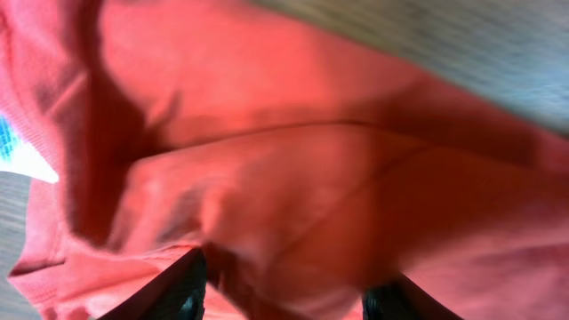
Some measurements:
Could you work out how far sideways the hand needs to shift to line up with the red cloth at column 240, row 137 (inches)?
left: 0.6 inches
fingertips to the red cloth at column 240, row 137, forward component along the gripper's pointing direction only (inches)?
about 1.1 inches
Check the wrist cam and decide if the hand goes up or down to aim at the red cloth at column 240, row 137.
up
